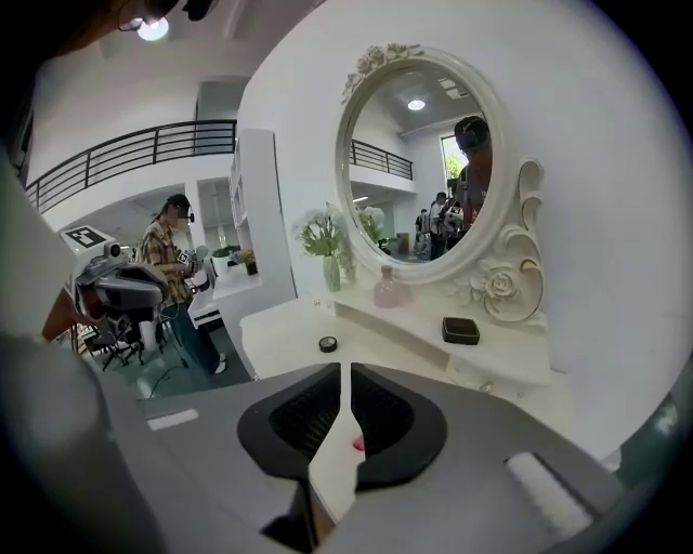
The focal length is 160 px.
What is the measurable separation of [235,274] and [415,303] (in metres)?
1.879

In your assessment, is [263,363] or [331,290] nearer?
[263,363]

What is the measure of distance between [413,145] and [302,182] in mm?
3841

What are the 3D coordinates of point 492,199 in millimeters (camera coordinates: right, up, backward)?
(269, 153, -227)

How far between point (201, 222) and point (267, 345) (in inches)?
118.76

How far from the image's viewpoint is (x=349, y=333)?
48.5 centimetres

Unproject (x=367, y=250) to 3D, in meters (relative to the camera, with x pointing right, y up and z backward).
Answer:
(0.065, 0.102, -0.528)

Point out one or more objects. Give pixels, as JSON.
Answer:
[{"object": "oval mirror", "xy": [422, 162]}]

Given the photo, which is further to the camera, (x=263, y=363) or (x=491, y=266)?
(x=263, y=363)

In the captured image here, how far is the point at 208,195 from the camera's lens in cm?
259.4

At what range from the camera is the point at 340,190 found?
0.529 m

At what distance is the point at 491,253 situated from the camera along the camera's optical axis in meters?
0.257

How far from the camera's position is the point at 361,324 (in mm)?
528

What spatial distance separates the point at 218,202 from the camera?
2791mm

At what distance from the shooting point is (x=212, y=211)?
9.061 ft

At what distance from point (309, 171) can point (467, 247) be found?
0.747 m

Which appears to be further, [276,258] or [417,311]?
[276,258]

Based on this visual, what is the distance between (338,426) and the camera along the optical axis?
0.733ft
